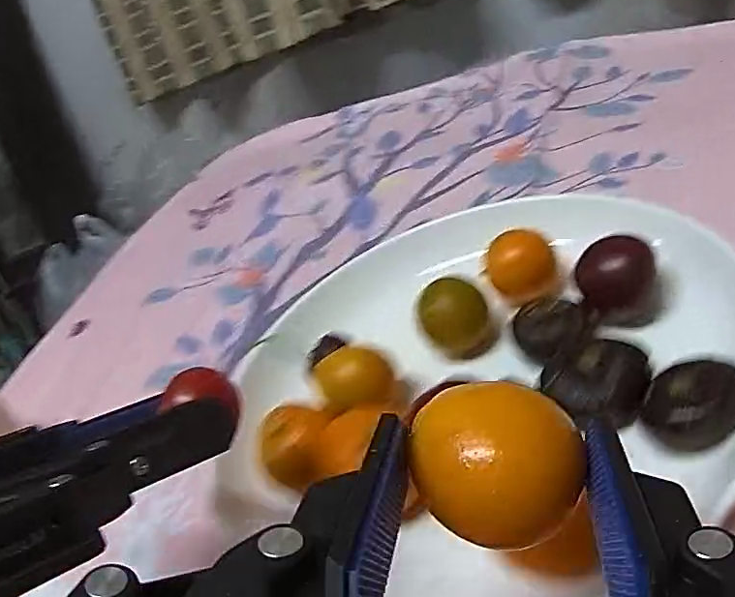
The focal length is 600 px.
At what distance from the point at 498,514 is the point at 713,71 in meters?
0.487

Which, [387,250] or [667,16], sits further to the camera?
[667,16]

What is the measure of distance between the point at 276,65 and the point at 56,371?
0.908 metres

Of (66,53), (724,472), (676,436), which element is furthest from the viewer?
(66,53)

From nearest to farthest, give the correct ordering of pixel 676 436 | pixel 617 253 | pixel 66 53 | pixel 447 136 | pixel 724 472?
pixel 724 472 → pixel 676 436 → pixel 617 253 → pixel 447 136 → pixel 66 53

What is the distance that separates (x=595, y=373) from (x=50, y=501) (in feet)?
0.615

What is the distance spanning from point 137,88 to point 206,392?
131.8cm

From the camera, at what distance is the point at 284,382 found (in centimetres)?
31.6

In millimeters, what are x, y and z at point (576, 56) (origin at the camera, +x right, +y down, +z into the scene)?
(205, -249, 546)

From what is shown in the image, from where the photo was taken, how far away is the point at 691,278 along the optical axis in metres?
0.241

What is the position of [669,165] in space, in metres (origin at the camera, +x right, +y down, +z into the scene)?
(0.196, -0.088, 0.349)

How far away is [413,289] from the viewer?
13.50 inches

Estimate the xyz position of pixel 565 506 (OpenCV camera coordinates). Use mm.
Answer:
(36, 41, 105)

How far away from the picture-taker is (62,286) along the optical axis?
1.247 metres

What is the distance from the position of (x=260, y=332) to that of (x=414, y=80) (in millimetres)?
867

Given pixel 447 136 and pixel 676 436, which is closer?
pixel 676 436

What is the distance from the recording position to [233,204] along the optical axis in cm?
62.7

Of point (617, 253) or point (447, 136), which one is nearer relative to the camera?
point (617, 253)

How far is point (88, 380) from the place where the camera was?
18.28 inches

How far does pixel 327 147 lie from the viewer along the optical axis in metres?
0.631

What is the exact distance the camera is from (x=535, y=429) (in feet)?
0.353

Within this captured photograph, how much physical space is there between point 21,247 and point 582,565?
1.908 metres

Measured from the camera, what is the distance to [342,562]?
7.7cm
